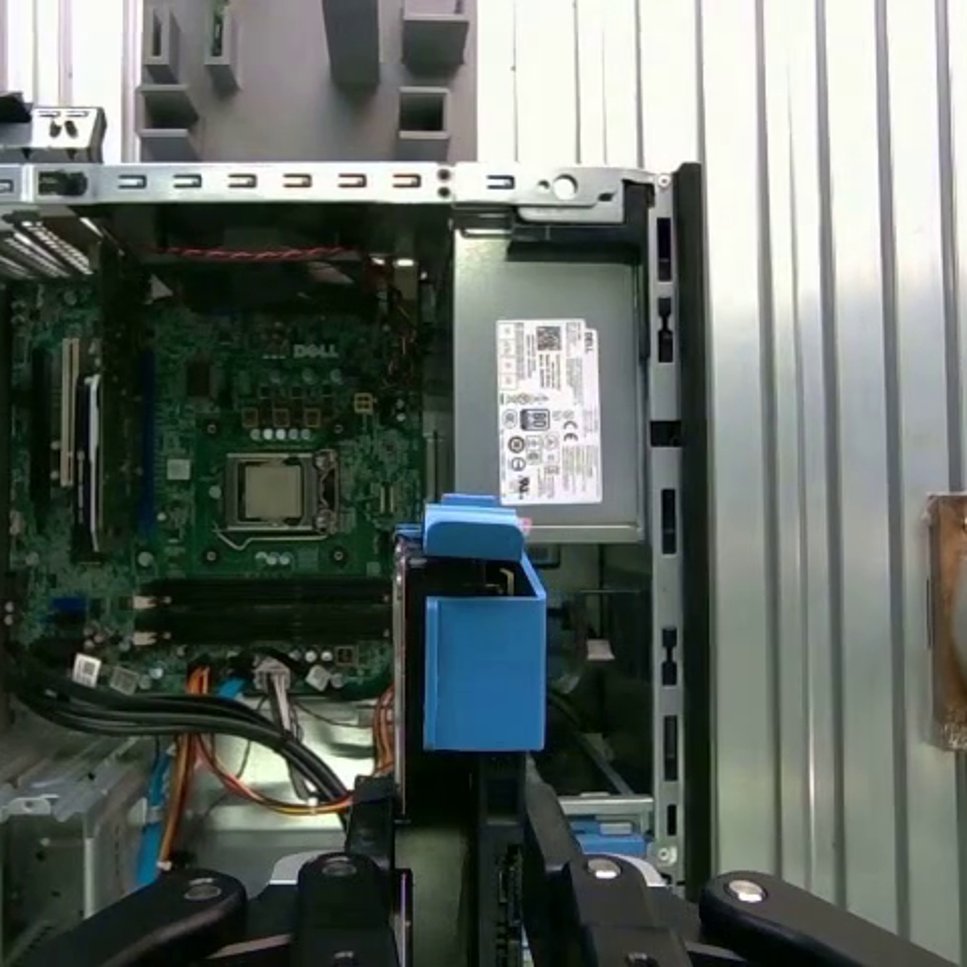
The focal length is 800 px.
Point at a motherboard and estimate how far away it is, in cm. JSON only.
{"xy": [220, 462], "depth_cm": 46.8}
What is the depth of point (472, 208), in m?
0.33
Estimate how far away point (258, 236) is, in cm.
33.1
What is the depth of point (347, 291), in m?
0.40
